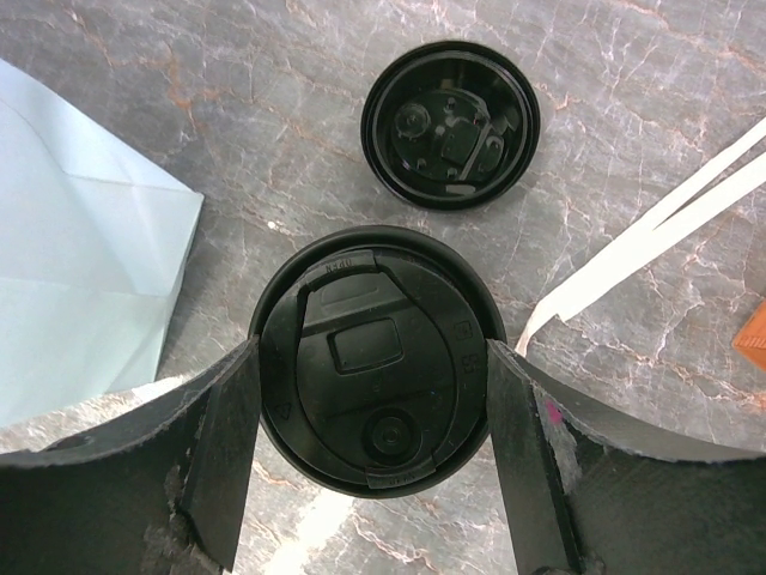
Relative to my fingers, the black lid seen at (450, 116) is on my right.
Ignoring sideways offset, the black lid seen at (450, 116) is ahead of the fingertips along the gripper's pointing direction by 16 centimetres.
